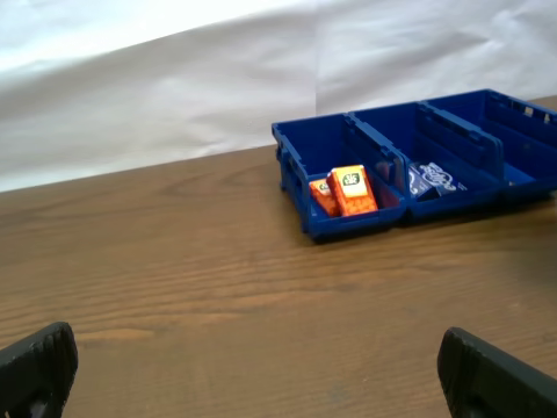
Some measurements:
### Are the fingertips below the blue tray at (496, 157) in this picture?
Yes.

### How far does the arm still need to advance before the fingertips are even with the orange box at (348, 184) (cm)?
Estimated 30.1 cm.

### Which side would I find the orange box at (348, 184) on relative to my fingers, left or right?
It's right for the orange box at (348, 184).

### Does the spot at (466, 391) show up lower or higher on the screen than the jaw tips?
The spot at (466, 391) is lower in the picture.

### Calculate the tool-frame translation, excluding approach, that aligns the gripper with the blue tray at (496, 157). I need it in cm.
The alignment correction needed for the blue tray at (496, 157) in the gripper's own frame is 22.5 cm to the right and 4.4 cm down.

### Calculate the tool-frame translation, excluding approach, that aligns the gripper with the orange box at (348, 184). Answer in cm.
To line the gripper up with the orange box at (348, 184) in its own frame, it should move 8.4 cm to the right and 7.8 cm down.

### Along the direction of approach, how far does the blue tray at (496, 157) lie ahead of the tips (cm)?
That'd be 29.9 cm.

